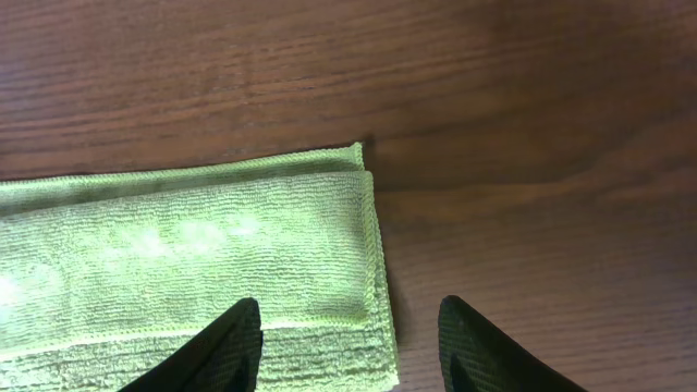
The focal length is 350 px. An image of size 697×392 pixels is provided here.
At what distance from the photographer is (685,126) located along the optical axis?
170 mm

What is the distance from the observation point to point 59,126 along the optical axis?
0.202 m

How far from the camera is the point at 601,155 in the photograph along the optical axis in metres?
0.172

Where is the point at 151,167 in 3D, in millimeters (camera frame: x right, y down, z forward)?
(-106, -15, 193)

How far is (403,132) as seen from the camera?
7.21 inches

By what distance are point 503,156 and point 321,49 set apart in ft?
0.366

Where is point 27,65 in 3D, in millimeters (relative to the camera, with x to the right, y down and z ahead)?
(-190, -77, 209)

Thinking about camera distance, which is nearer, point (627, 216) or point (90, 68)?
point (627, 216)

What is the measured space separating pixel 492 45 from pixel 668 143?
97mm

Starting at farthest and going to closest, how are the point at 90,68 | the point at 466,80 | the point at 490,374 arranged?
the point at 90,68 > the point at 466,80 > the point at 490,374

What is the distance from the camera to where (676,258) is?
0.535 ft

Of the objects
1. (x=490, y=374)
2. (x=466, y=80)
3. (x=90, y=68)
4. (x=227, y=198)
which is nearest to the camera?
(x=490, y=374)

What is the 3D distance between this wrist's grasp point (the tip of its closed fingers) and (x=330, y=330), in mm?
67

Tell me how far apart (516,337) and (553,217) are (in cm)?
6.0

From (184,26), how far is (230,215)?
0.402 ft

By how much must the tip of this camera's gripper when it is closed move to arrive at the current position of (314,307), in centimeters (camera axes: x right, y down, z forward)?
(-1.4, 1.5, 6.2)

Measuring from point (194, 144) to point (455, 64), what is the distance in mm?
147

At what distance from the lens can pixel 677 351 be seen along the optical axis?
0.519 ft

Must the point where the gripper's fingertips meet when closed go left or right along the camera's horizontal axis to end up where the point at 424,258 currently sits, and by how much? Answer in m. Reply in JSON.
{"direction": "right", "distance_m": 0.039}

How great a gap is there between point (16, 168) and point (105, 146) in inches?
2.14

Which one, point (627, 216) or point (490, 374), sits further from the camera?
point (627, 216)

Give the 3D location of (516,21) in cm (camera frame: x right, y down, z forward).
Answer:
(9.1, -9.2, 18.5)

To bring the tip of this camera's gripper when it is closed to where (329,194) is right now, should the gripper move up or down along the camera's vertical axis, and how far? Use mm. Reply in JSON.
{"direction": "up", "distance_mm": 35}

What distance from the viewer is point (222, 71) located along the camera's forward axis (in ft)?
0.646

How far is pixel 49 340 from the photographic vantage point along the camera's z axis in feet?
0.547

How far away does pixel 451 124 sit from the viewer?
0.595ft

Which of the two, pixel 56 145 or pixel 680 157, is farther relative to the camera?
pixel 56 145
